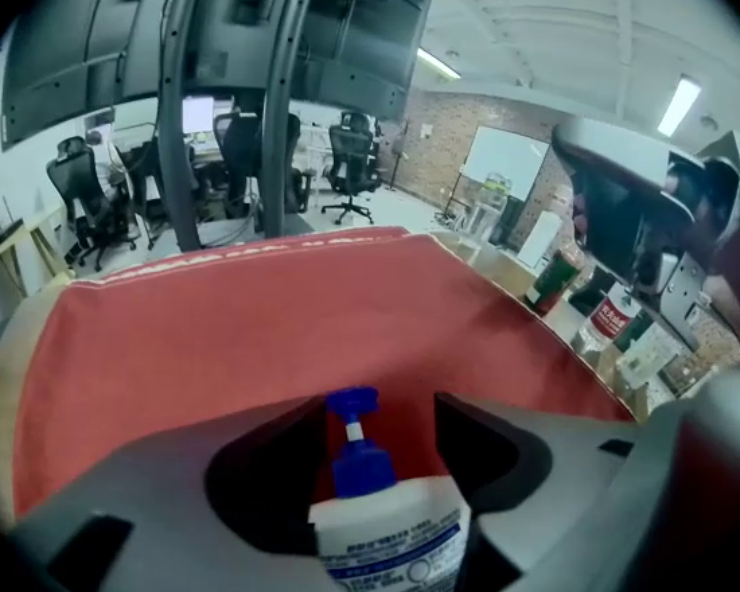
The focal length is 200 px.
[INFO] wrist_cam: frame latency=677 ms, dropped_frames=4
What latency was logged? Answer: 677 ms
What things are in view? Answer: Pump bottle, red cloth, office chairs, whiteboard, other bottles, gripper
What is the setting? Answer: An office or lab with a brick wall
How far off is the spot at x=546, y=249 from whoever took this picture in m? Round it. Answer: 3.2 m
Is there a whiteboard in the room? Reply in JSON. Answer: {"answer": "yes"}
